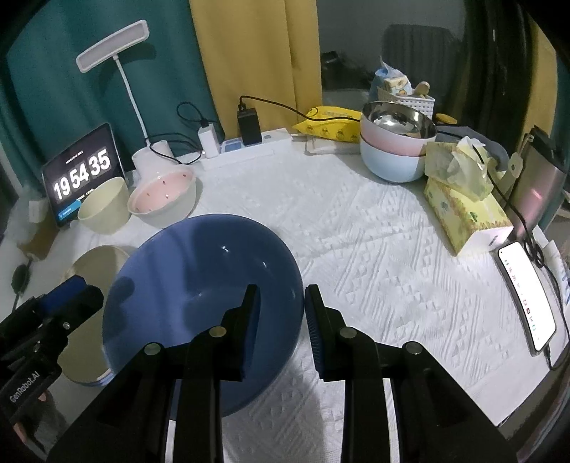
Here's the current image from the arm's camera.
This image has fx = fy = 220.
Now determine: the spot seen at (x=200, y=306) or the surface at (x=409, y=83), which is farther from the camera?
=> surface at (x=409, y=83)
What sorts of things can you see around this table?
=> I can see bowls, a desk lamp, a screen showing the time, a phone, a yellow box, cables, curtains and black gripper fingers.
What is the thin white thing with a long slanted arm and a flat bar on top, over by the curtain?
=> It looks like a white desk lamp.
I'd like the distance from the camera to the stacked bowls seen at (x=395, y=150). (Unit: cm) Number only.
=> 24.8
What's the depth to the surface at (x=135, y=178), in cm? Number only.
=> 45.1
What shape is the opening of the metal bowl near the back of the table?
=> Its opening is round.
